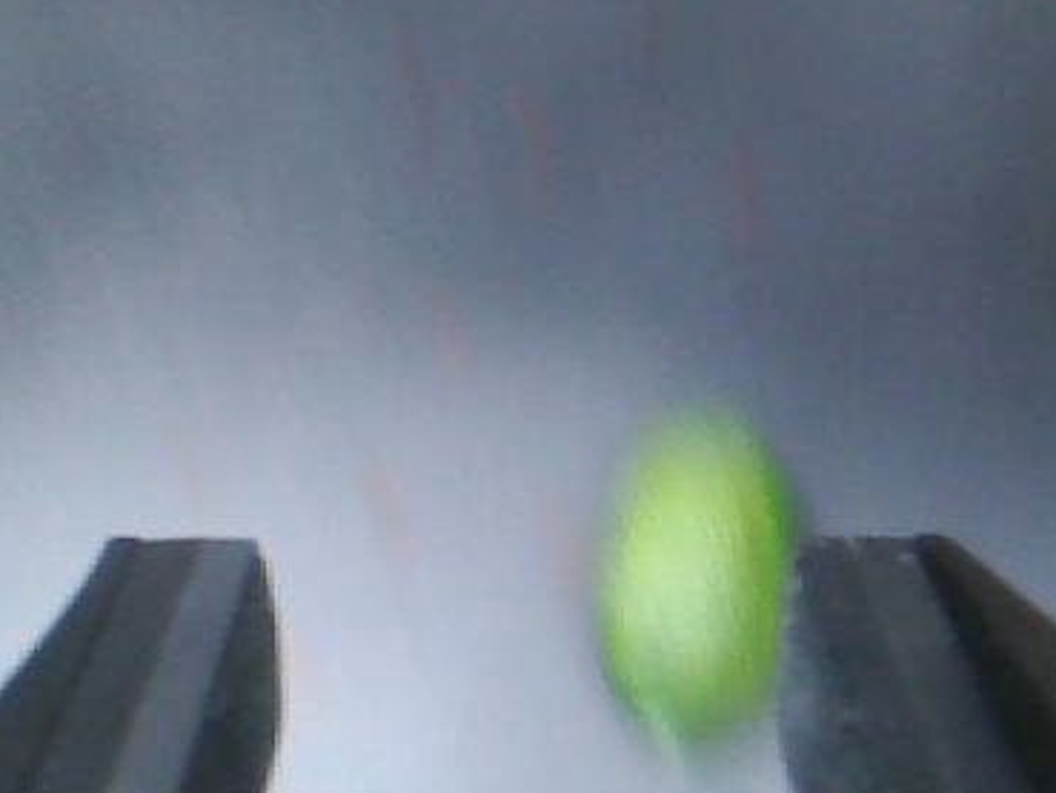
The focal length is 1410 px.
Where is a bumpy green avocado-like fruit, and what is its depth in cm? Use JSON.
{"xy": [699, 545], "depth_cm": 34.0}
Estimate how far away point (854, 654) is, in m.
0.099
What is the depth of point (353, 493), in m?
0.402
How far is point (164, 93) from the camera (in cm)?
47.2
